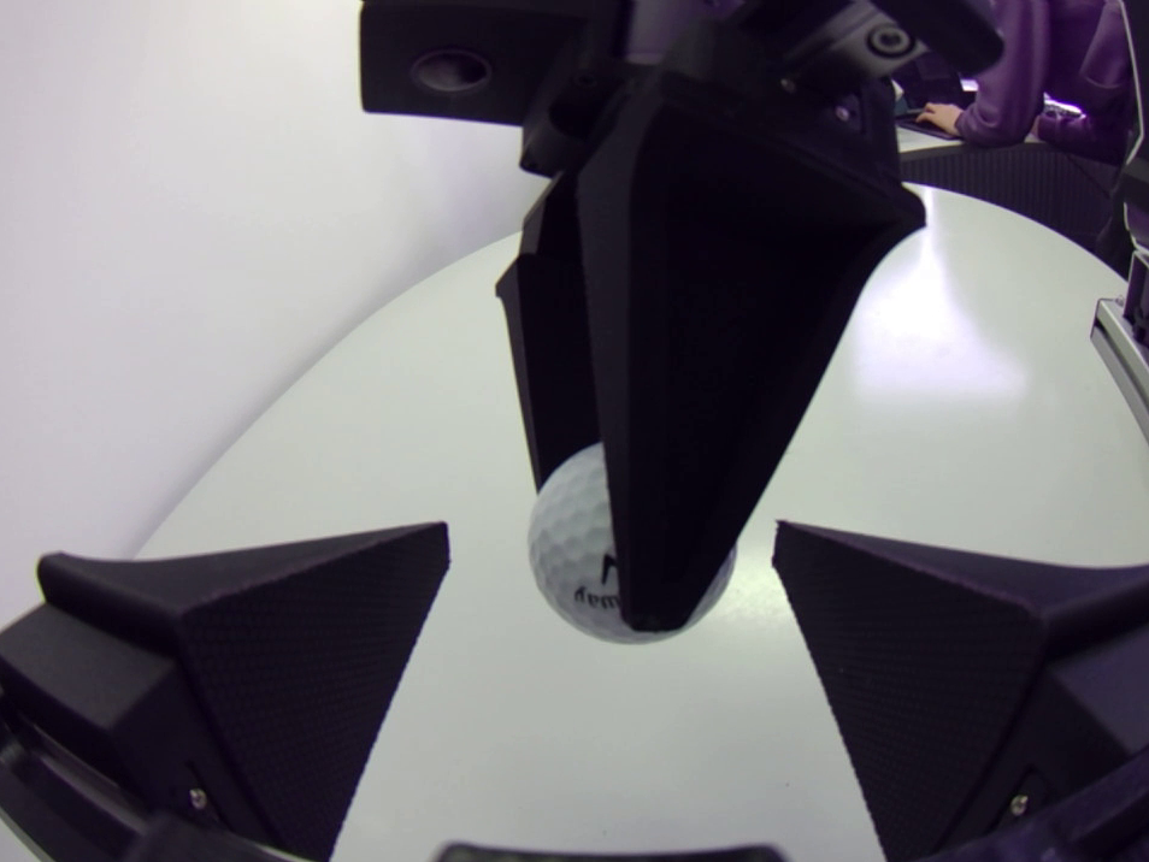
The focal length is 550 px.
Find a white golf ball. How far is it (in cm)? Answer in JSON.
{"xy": [575, 573], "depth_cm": 9.6}
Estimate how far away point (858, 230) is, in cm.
7.7
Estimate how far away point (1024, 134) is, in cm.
64.7
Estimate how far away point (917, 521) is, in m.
0.262
